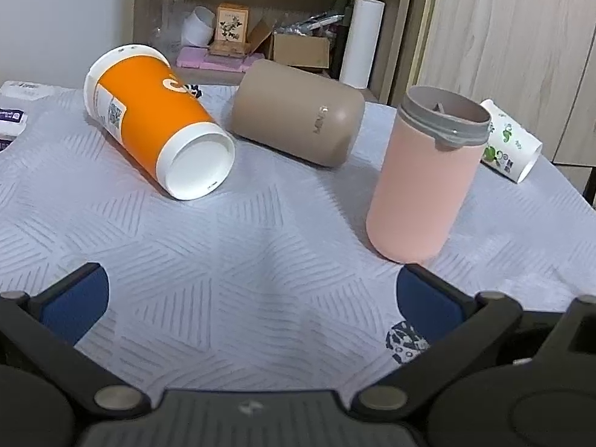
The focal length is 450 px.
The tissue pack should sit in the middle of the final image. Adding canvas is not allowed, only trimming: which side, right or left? right
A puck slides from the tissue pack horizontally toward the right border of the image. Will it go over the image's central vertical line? yes
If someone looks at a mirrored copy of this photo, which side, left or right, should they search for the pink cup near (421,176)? left
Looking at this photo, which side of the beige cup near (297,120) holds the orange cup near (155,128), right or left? left
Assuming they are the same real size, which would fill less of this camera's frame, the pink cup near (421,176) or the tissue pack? the tissue pack
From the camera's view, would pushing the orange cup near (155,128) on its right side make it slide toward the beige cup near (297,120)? no
